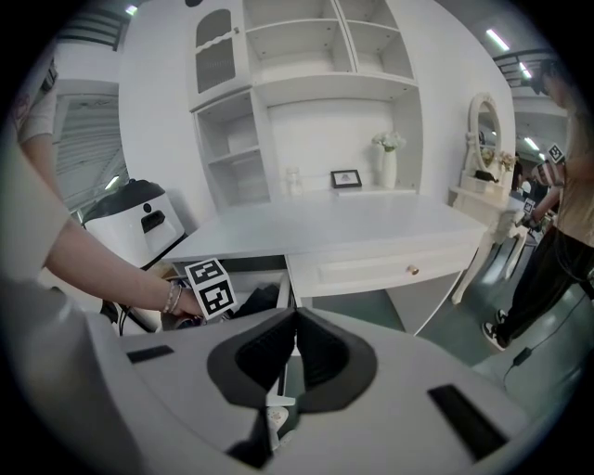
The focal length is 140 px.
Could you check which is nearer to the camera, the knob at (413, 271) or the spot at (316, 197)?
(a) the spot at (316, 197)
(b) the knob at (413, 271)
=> b
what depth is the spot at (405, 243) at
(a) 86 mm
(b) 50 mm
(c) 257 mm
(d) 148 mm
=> c
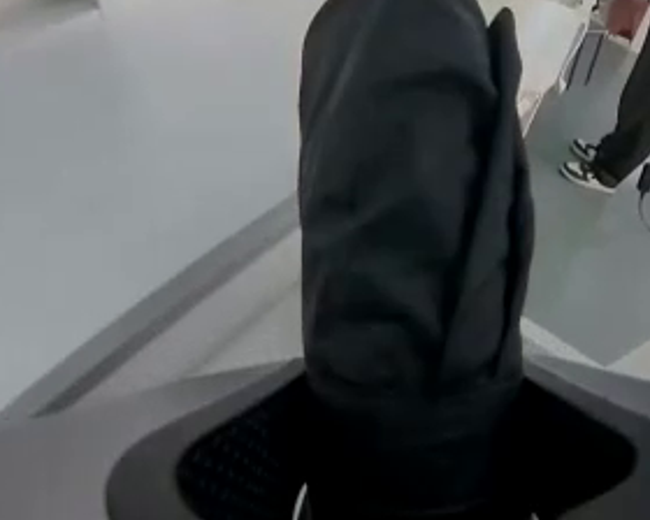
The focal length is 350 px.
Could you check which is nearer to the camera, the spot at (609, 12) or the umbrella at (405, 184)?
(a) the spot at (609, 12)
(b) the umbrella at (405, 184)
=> b
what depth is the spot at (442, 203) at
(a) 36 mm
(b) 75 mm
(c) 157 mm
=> b
